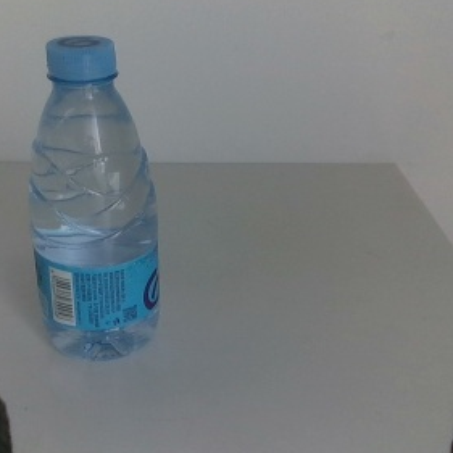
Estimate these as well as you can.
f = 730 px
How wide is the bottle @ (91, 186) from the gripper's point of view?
roughly 6.2 cm
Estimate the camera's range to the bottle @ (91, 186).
Estimated at 35.2 cm.
